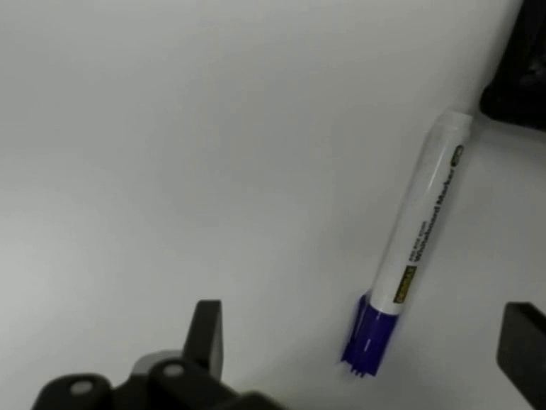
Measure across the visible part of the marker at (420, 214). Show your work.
Real size ≈ 13.2 cm
Opposite edges: (355, 373), (462, 113)
Size in pixels = √((462 − 355)² + (373 − 113)²) = 281 px
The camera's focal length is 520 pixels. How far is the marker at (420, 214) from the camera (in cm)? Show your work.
Depth = focal length × real size ÷ size in pixels = 520 × 13.2 ÷ 281 = 24.4 cm
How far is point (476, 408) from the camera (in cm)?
27.6
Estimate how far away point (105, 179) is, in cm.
25.2
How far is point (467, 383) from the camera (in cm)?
27.1
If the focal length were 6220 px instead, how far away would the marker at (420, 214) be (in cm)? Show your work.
Depth = focal length × real size ÷ size in pixels = 6220 × 13.2 ÷ 281 = 292.2 cm
